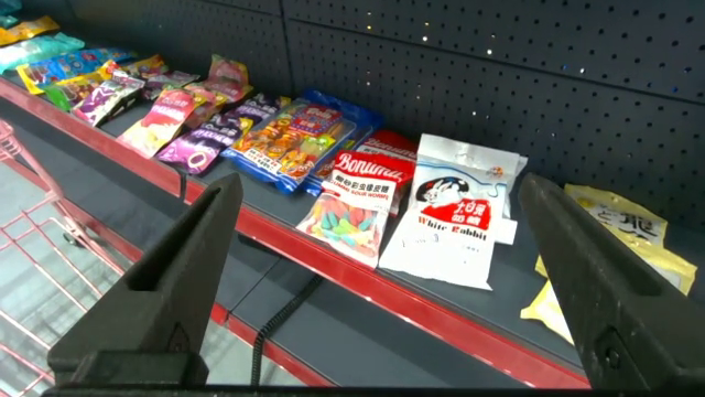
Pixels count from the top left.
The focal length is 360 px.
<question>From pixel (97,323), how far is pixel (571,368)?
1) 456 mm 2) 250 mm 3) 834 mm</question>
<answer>1) 456 mm</answer>
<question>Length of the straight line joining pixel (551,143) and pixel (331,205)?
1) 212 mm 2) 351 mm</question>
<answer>2) 351 mm</answer>
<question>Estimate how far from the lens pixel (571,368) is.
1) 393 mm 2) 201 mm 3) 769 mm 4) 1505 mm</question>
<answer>1) 393 mm</answer>
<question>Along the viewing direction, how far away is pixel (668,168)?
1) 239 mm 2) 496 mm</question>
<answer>2) 496 mm</answer>
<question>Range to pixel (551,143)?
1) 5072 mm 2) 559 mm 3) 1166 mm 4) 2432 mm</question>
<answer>2) 559 mm</answer>
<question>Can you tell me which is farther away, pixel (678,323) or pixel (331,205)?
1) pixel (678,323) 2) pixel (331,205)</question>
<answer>2) pixel (331,205)</answer>
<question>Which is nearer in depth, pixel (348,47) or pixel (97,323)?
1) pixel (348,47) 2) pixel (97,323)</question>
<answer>2) pixel (97,323)</answer>
